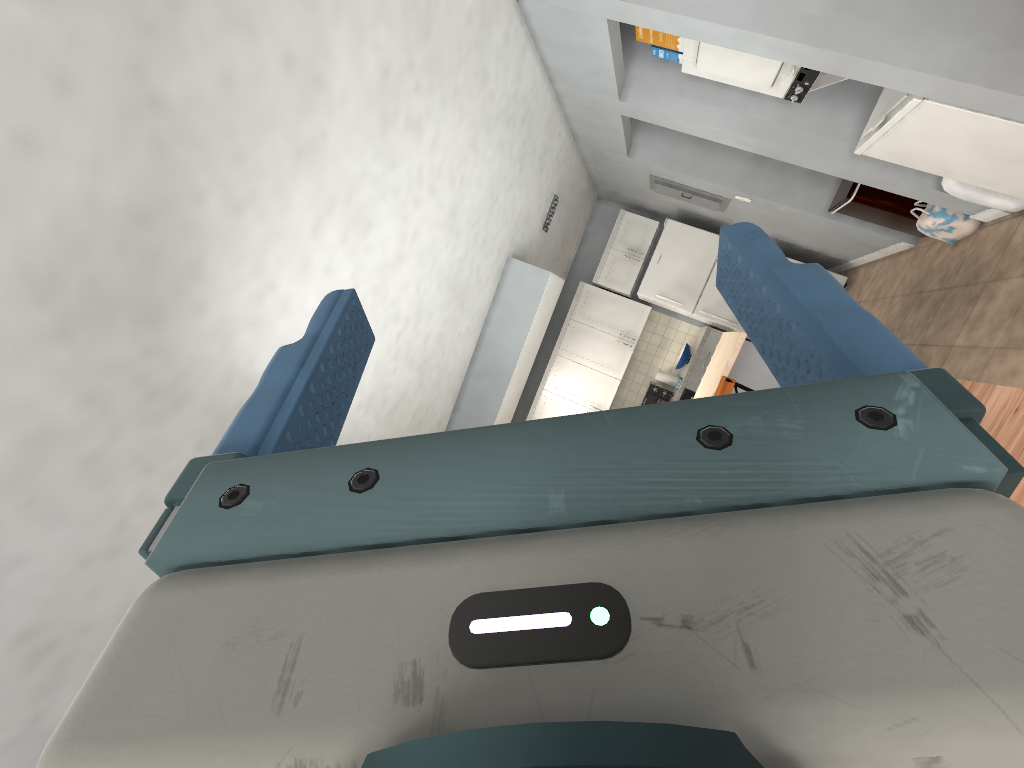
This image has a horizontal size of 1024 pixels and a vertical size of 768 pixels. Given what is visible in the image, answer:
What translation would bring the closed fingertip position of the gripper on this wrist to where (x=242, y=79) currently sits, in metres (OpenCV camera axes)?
(-0.651, -0.697, 1.062)

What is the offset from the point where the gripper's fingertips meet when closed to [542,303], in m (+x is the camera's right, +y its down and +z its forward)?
(0.206, -0.532, 3.415)

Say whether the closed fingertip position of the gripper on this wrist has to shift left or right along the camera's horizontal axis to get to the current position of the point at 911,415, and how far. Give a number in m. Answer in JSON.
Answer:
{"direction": "right", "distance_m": 0.045}

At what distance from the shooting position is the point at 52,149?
93.5 cm

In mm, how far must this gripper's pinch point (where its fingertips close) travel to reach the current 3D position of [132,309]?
1375

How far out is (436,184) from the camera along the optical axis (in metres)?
2.258

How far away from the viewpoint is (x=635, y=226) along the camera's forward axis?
16.702 feet

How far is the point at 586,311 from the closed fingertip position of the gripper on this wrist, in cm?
527.2

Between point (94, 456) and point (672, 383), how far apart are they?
15.972 feet

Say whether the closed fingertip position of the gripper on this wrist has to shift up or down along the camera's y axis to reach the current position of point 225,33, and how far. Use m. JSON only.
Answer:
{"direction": "up", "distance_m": 0.751}

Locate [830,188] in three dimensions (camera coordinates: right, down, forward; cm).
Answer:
(216.8, -133.0, 348.4)

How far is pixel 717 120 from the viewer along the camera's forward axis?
109.14 inches

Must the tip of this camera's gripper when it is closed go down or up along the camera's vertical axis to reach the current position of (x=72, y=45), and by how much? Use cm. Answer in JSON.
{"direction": "up", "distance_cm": 56.6}

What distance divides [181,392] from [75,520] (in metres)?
0.388

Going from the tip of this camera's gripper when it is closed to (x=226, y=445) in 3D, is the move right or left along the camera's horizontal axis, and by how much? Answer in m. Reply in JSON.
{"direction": "left", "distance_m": 0.068}

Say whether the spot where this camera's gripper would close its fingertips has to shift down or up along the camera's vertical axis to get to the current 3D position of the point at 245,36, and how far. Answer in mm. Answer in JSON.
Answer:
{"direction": "up", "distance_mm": 776}

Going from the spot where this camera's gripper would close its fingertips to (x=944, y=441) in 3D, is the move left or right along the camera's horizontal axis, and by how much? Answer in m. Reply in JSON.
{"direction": "right", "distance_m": 0.046}

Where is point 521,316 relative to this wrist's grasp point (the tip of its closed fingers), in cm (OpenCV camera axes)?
(5.9, -43.8, 339.1)

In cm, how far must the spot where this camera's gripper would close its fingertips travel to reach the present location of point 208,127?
137.6

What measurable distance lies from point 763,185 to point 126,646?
13.825 ft
